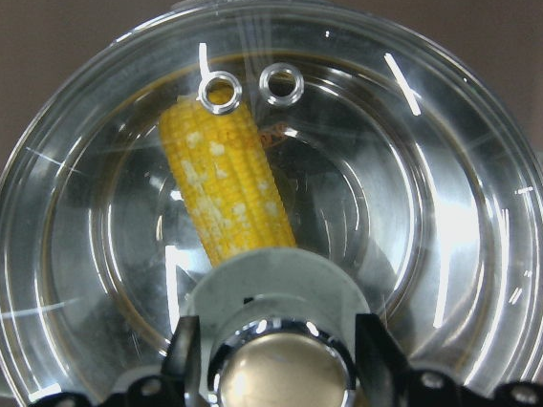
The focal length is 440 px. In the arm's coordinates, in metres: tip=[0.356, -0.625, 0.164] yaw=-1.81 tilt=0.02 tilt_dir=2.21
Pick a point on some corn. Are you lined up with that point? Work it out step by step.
Corn: pixel (217, 159)
Going straight down, the gripper lands at: (276, 337)
Error right in the image ≈ -0.025 m
Error up in the image ≈ 0.060 m
Image right, in the arm's axes = (cos(yaw), sin(yaw)) = (cos(-1.81), sin(-1.81)) = (-0.237, -0.972)
Image up, in the arm's axes = (-sin(yaw), cos(yaw)) = (0.972, -0.237)
Move = error right × image right + error up × image up = -0.025 × (-0.237, -0.972) + 0.060 × (0.972, -0.237) = (0.064, 0.010) m
Goal = tip + move = (0.356, -0.625) + (0.064, 0.010) = (0.420, -0.615) m
Length of the move = √(0.064² + 0.010²) = 0.065 m
Lined up (within 0.02 m)? 0.065 ≥ 0.02, so no
